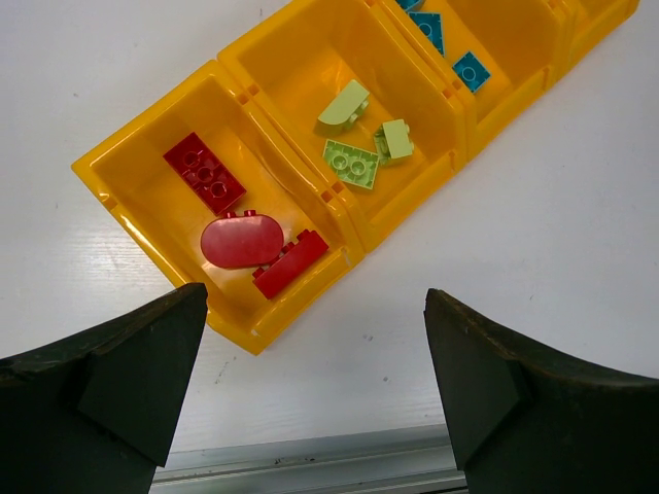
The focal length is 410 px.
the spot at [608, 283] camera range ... 39.9 centimetres.
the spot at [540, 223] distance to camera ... 39.1 centimetres.
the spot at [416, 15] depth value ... 35.7 centimetres.
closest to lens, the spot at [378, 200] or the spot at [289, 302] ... The spot at [289, 302].
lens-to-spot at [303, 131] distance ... 35.5 centimetres.
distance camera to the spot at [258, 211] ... 34.5 centimetres.
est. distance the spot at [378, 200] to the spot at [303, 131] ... 9.0 centimetres.
